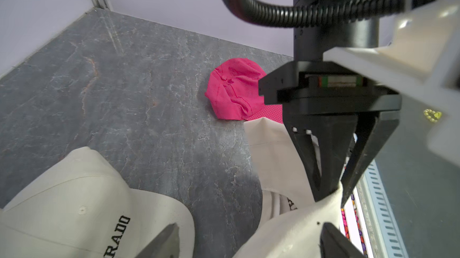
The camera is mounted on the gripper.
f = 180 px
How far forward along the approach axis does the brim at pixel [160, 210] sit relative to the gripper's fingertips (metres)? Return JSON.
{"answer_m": 0.145}

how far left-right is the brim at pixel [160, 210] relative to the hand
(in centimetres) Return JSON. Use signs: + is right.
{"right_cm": -14.1}

